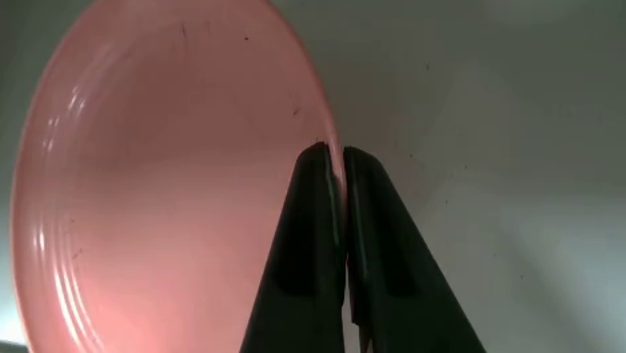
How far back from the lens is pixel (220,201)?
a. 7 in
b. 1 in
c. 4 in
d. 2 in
a

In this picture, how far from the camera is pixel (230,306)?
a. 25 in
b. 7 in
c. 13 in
b

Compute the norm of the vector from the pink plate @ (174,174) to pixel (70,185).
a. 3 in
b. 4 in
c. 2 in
a

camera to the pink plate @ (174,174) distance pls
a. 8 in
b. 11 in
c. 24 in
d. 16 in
a

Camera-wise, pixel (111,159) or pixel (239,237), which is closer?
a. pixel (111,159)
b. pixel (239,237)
b

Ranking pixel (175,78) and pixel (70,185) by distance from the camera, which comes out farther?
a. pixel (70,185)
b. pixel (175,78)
a

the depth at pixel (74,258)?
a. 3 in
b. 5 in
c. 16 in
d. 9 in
d

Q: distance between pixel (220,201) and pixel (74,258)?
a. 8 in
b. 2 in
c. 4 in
c

